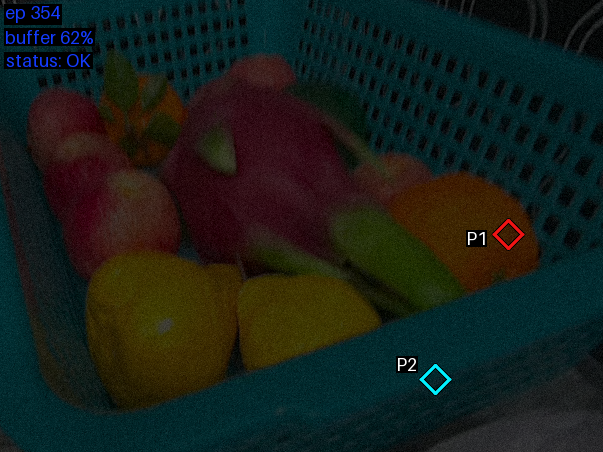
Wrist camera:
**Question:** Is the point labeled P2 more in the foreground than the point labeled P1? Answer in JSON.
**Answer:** {"result": true}

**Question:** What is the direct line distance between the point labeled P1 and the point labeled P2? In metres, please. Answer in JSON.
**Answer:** {"result_m": 0.137}

